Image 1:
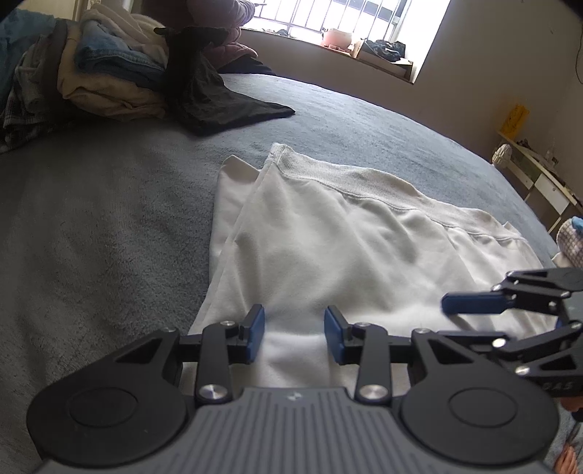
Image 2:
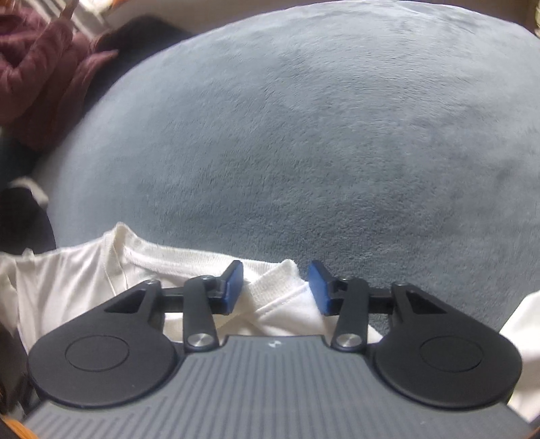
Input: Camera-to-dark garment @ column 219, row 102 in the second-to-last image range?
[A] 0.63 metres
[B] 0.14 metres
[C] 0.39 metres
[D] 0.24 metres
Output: [C]
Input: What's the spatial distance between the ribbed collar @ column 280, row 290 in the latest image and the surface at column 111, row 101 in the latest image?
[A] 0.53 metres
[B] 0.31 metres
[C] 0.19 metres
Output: [A]
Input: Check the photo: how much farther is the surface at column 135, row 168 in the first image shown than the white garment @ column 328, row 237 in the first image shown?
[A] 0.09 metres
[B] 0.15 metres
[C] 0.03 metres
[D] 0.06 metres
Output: [C]
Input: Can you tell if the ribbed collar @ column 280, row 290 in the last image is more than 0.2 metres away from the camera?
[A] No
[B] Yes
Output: [A]
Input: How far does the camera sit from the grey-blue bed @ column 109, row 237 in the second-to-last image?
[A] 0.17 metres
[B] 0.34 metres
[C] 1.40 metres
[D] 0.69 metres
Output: [A]
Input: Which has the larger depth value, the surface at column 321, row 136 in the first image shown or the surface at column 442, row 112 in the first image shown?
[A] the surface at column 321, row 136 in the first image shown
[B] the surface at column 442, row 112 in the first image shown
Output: [B]
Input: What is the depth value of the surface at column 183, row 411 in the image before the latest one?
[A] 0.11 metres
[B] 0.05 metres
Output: [B]
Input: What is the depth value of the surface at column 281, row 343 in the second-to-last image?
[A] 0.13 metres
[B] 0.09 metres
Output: [A]
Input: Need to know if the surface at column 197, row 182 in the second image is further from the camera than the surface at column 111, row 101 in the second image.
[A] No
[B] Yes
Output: [A]
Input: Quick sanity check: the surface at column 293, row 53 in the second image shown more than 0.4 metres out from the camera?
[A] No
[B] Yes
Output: [A]
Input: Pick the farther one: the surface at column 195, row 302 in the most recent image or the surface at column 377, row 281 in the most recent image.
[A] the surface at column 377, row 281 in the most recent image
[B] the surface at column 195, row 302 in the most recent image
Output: [A]
